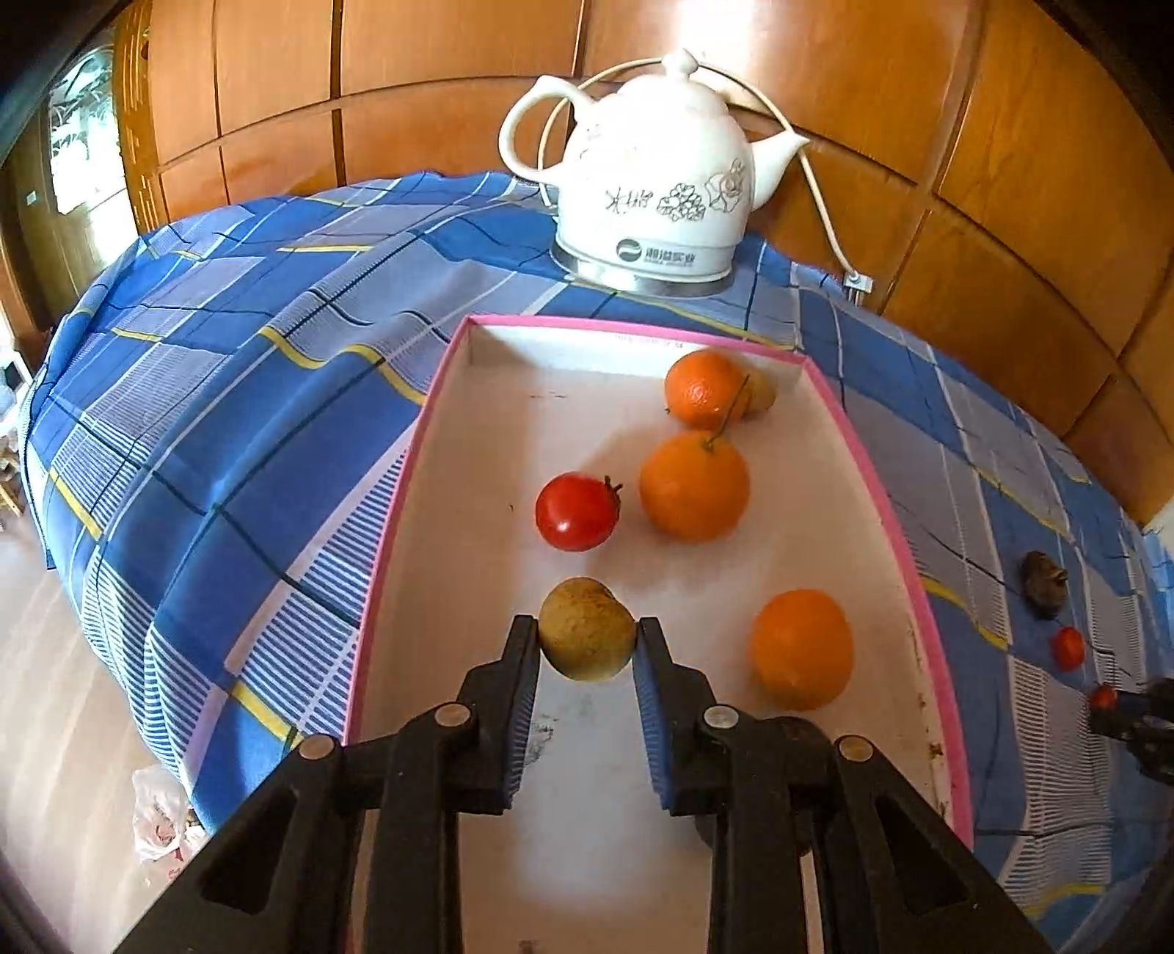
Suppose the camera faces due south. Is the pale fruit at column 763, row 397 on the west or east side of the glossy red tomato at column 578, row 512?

west

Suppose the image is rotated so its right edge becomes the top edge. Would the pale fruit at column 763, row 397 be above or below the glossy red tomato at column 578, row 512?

above

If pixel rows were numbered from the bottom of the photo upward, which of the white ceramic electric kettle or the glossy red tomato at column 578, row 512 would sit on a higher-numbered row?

the white ceramic electric kettle

